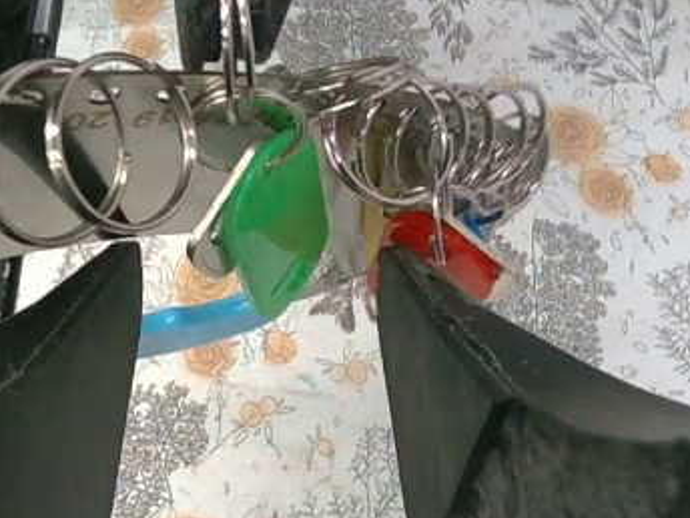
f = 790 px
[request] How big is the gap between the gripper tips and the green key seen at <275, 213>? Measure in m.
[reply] Close to 0.034 m.
